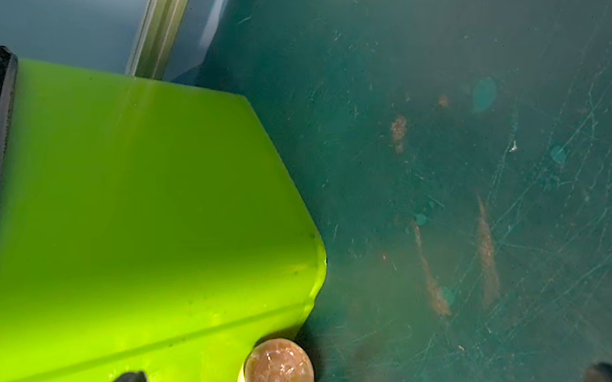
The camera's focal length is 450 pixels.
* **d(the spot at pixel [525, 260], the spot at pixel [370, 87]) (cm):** 15.6
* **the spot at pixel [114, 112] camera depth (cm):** 36.9
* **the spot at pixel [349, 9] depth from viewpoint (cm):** 34.0
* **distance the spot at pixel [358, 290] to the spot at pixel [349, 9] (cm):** 20.2
